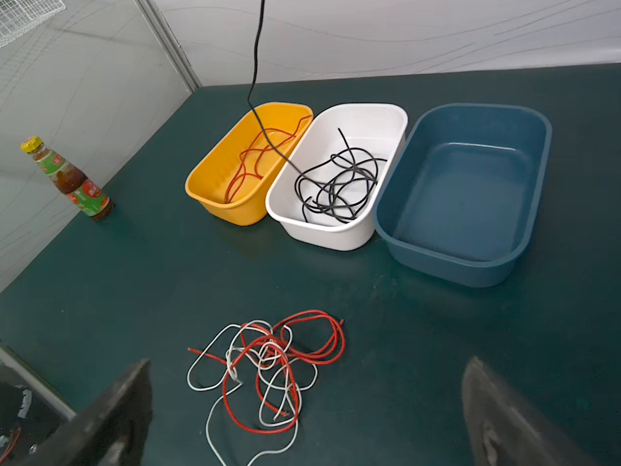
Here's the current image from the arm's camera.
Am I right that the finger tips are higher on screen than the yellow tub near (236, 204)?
No.
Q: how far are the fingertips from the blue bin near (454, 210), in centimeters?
The blue bin near (454, 210) lies roughly 40.1 centimeters from the fingertips.
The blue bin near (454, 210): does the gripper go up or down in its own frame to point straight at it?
To aim directly at the blue bin near (454, 210), the end effector must shift, in its own frame, down.
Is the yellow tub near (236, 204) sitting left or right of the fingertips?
The side of the gripper that the yellow tub near (236, 204) is on is the left.
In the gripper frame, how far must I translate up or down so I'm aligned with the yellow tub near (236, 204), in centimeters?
The TCP, moving up or down in gripper coordinates to center on the yellow tub near (236, 204), needs to go 15.9 centimeters down.
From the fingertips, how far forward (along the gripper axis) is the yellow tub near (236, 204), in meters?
The approach-axis offset between the TCP and the yellow tub near (236, 204) is 0.380 meters.
